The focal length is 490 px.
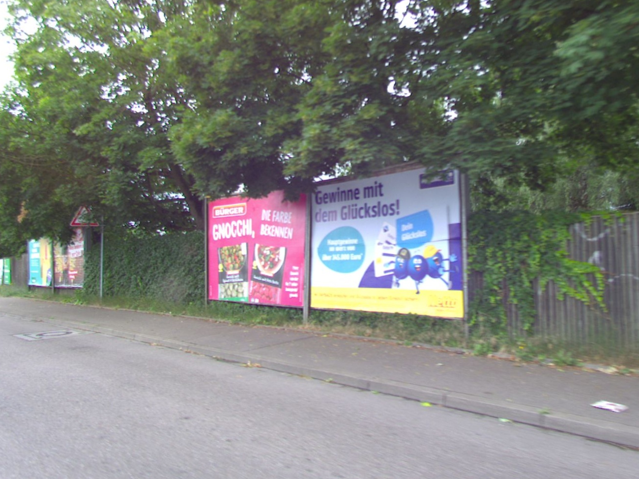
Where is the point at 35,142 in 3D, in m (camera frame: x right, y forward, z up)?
(-8.55, 15.14, 2.86)

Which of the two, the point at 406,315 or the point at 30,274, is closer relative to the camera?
the point at 406,315

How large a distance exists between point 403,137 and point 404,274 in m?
2.55

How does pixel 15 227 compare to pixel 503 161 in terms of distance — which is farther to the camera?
pixel 15 227

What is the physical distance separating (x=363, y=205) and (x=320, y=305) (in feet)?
7.34

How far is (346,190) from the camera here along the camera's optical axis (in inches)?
384

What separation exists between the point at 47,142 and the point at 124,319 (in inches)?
217

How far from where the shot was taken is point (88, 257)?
1831 centimetres

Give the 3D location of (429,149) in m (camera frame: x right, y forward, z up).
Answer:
(1.57, 6.91, 1.24)

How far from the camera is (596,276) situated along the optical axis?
6.51m

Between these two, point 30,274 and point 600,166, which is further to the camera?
point 30,274

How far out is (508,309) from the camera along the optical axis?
7.44 m

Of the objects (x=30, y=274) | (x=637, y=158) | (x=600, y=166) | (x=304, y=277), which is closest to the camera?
(x=637, y=158)

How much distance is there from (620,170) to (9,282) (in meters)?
31.5

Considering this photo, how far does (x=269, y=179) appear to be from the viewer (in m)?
8.96

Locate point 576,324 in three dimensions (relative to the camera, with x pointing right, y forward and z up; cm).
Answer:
(351, 656, -112)

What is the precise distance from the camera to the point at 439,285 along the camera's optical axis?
26.6 feet

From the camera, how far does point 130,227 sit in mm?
16342

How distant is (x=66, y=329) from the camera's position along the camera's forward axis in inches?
473

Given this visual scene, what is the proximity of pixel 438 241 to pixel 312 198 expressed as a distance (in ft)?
10.5

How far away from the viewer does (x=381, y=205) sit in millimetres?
9103

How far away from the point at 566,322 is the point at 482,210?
6.74 ft

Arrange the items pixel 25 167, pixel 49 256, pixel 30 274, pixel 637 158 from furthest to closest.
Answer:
pixel 30 274 > pixel 49 256 > pixel 25 167 > pixel 637 158
